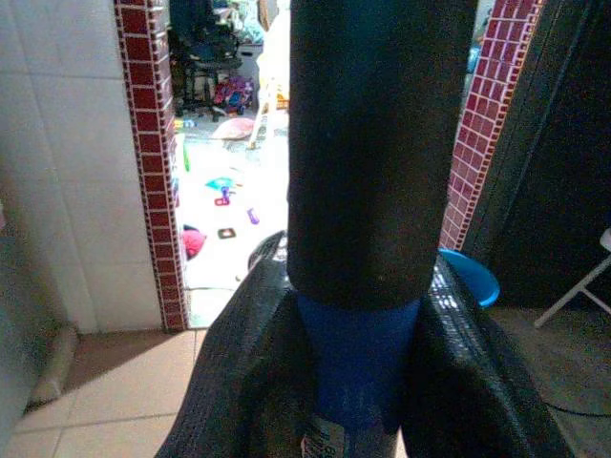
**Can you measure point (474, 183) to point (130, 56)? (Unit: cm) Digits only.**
95.4

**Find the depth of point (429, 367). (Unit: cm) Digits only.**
6.2

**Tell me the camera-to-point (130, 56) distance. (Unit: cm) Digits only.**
80.1

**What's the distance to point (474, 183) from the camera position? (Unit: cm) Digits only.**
115.1

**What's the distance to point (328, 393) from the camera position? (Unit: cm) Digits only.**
6.7

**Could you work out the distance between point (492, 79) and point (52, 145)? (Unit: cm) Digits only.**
112.1

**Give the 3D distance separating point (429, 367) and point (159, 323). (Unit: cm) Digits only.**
123.4

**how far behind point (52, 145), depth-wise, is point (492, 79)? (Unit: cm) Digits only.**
20.1

